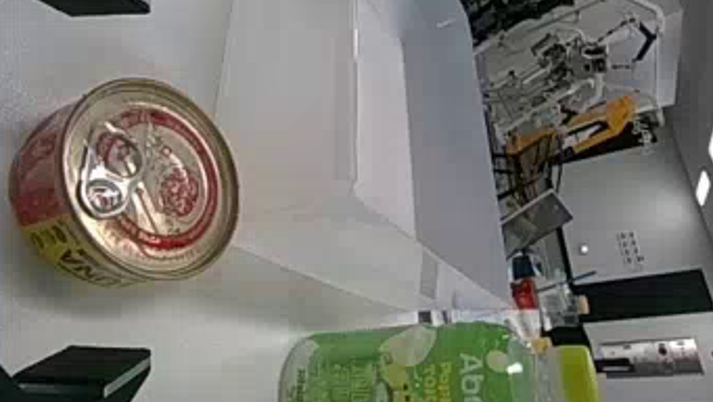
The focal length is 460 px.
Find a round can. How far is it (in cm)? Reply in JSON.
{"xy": [124, 174], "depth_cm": 15.9}
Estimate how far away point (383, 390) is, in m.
0.22
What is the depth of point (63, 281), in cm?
15.9
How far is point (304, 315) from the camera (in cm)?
27.7
